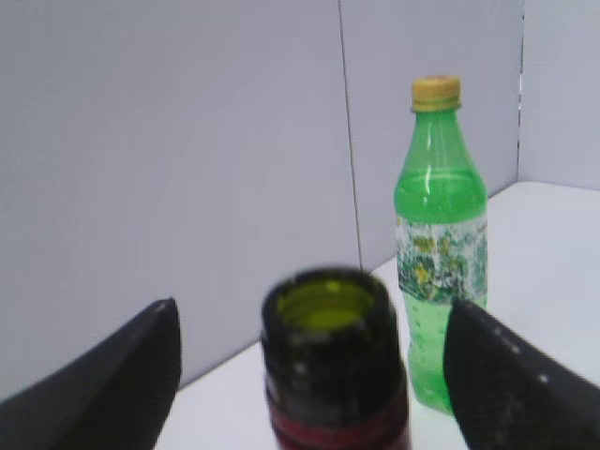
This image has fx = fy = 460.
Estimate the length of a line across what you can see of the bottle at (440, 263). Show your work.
True size ≈ 24.4 cm
Endpoints: (438, 77), (443, 411)
Size in the image = √((443 - 438)² + (411 - 77)²) = 334 px
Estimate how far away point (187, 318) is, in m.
0.419
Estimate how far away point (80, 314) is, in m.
0.356
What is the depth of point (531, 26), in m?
0.701
